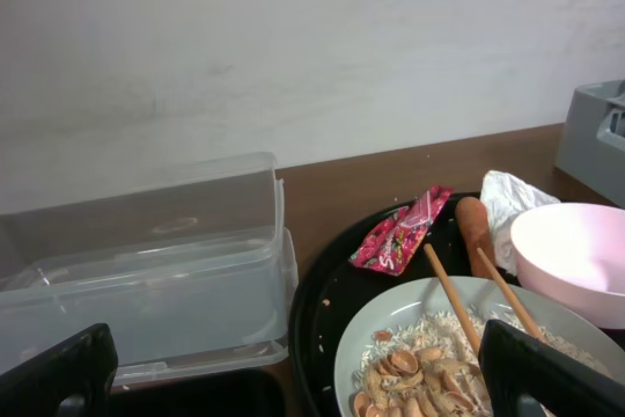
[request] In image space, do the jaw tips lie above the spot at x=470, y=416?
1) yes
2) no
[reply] 1) yes
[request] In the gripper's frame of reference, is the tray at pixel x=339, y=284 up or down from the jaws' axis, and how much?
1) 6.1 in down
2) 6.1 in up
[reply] 1) 6.1 in down
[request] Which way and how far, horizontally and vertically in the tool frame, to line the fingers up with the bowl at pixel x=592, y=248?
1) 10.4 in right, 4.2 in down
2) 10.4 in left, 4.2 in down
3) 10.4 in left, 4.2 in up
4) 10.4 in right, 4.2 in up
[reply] 1) 10.4 in right, 4.2 in down
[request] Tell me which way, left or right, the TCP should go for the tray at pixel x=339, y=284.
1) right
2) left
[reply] 1) right
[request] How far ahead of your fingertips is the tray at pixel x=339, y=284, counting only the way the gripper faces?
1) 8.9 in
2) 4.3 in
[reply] 1) 8.9 in
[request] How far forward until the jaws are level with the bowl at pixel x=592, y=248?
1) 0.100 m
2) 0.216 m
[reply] 2) 0.216 m
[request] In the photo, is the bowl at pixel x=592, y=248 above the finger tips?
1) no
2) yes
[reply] 2) yes
